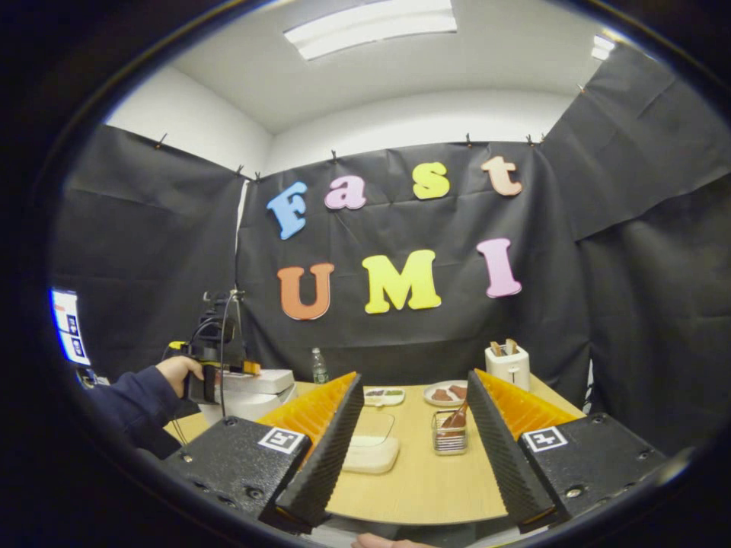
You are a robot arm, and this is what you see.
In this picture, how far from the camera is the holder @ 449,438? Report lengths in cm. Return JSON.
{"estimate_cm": 38.7}
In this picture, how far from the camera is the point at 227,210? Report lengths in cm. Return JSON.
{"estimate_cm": 129.7}
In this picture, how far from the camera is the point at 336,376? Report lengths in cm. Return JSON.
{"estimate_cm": 108.9}
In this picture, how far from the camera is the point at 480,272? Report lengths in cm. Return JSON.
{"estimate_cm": 100.7}
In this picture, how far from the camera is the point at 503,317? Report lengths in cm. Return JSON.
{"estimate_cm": 93.4}
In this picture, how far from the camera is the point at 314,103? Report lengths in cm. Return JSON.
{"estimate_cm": 175.2}
